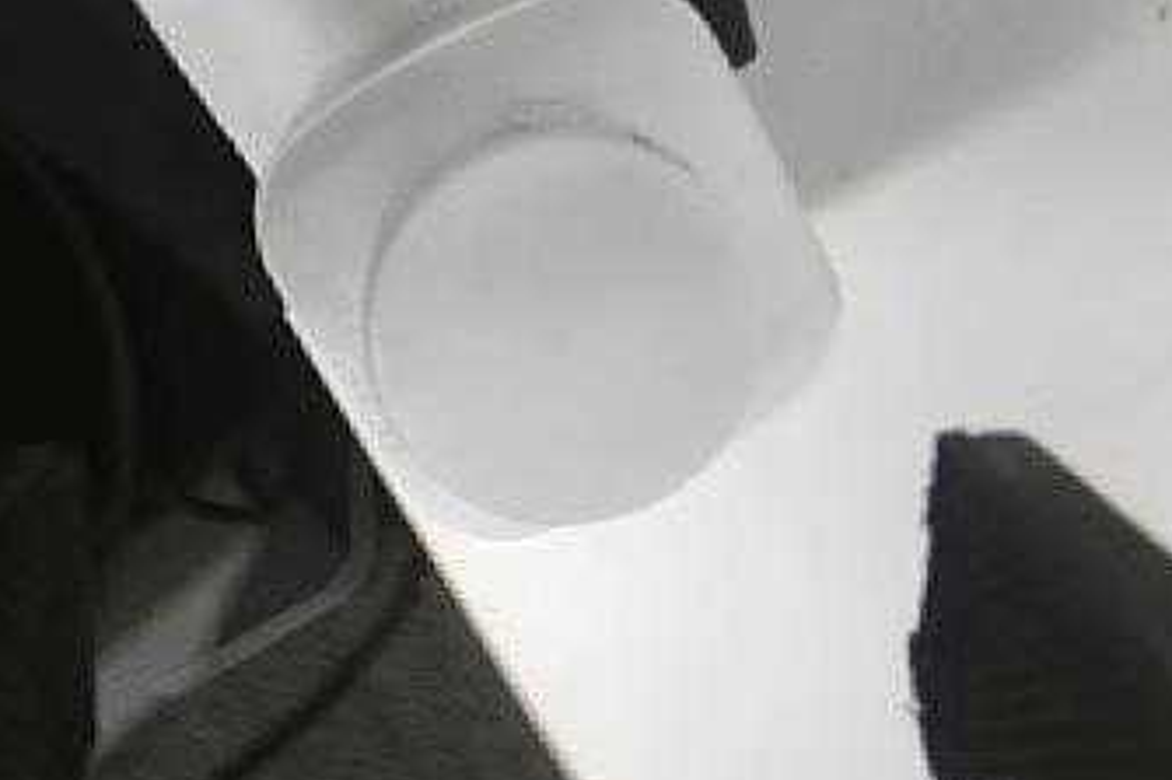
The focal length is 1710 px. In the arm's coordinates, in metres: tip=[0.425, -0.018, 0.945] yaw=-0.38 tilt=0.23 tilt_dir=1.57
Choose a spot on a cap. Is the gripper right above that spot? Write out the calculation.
Cap: at (558, 306)
Spot straight below the gripper: (547, 363)
Error right in the picture ≈ 0.001 m
Error up in the picture ≈ 0.006 m
Picture right, in the arm's axes = (cos(yaw), sin(yaw)) = (cos(-0.38), sin(-0.38)) = (0.929, -0.371)
Picture up, in the arm's axes = (-sin(yaw), cos(yaw)) = (0.371, 0.929)
Move = error right * picture right + error up * picture up = 0.001 * (0.929, -0.371) + 0.006 * (0.371, 0.929) = (0.003, 0.005) m
Goal = tip + move = (0.425, -0.018) + (0.003, 0.005) = (0.428, -0.013) m
Distance to move = sqrt(0.003^2 + 0.005^2) = 0.006 m
Lined up (within 0.02 m)? 0.006 < 0.02, so yes
